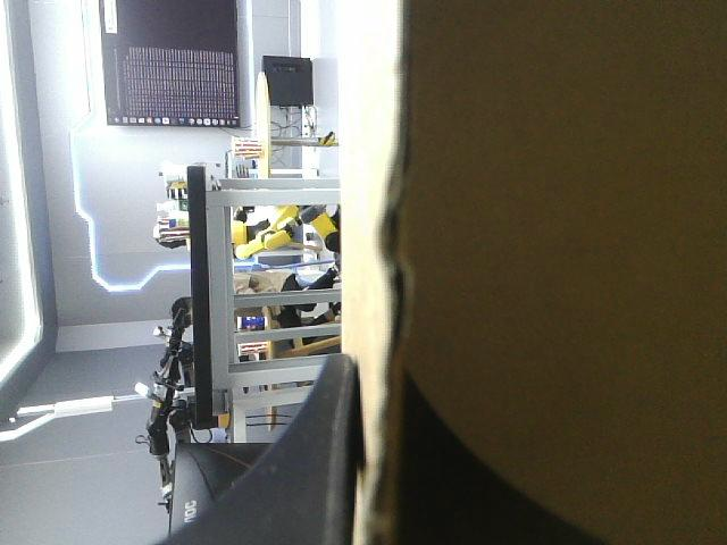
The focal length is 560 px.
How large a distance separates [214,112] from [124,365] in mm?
2303

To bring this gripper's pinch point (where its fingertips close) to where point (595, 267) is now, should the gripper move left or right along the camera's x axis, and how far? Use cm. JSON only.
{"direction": "right", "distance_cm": 4.2}

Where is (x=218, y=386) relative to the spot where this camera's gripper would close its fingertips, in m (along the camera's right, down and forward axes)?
(-0.418, 0.390, 1.549)

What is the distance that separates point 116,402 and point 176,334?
1.067 ft

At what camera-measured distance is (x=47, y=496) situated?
11.251 feet

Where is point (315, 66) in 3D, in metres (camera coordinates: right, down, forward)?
(-0.388, -1.573, 4.965)

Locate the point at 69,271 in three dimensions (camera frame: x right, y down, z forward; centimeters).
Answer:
(-255.8, 24.3, 501.2)

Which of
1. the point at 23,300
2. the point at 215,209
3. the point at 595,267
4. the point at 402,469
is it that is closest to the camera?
the point at 402,469

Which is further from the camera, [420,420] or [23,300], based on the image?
[23,300]

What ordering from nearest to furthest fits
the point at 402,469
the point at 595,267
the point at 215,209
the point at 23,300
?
the point at 402,469, the point at 595,267, the point at 215,209, the point at 23,300

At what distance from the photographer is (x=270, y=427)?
2.778 metres

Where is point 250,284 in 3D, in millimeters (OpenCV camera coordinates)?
(-667, 246, 3444)

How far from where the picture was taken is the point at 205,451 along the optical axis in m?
1.591

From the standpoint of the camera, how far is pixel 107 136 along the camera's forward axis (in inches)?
190.92

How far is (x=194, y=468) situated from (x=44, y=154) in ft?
13.632

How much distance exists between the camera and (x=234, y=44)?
491.9cm

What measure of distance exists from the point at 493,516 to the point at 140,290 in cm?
552.3

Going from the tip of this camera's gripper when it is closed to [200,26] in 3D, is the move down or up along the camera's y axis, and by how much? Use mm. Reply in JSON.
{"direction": "up", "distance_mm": 1895}

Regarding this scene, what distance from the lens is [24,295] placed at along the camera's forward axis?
14.917 feet

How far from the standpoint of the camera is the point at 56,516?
329.1 centimetres

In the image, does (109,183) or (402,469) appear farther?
(109,183)

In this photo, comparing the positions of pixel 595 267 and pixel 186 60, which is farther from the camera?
pixel 186 60

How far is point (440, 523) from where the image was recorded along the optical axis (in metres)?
0.061

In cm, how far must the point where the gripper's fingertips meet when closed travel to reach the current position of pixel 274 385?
188.7

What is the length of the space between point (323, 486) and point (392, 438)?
0.016 metres

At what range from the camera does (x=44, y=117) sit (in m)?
4.728

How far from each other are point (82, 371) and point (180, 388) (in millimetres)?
3405
